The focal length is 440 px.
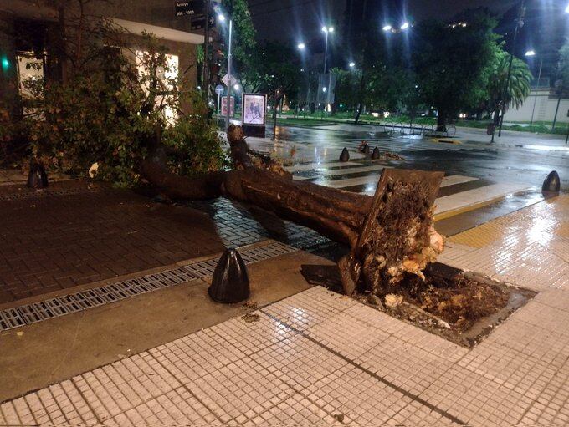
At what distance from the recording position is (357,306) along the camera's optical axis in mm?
4117

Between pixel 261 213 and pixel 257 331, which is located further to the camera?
pixel 261 213

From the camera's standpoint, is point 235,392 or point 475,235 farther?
point 475,235

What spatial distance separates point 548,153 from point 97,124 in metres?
20.9

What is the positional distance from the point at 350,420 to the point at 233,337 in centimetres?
121

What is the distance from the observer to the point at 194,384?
2.87 m

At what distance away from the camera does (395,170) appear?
4.07m

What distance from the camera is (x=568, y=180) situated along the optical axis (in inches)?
502

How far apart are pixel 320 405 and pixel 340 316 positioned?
1260 mm

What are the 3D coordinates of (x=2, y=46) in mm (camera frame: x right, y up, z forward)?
(-6942, 4114, 10891)

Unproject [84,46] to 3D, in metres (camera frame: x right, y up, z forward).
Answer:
(-4.94, 4.14, 10.96)

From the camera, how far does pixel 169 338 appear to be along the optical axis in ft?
11.3

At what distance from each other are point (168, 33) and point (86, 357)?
12826 mm

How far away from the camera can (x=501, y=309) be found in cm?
413

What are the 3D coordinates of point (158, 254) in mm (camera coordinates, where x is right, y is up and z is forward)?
(-1497, -487, 5266)

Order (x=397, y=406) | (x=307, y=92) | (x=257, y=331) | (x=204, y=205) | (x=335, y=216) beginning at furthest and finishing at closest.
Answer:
1. (x=307, y=92)
2. (x=204, y=205)
3. (x=335, y=216)
4. (x=257, y=331)
5. (x=397, y=406)

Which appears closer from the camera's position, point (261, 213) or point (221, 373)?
point (221, 373)

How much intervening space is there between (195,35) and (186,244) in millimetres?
10756

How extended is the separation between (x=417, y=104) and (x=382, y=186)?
114 feet

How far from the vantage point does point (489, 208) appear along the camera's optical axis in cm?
851

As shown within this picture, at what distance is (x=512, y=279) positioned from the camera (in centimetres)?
488

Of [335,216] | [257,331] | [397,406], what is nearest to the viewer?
[397,406]

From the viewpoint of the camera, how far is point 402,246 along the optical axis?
425 cm
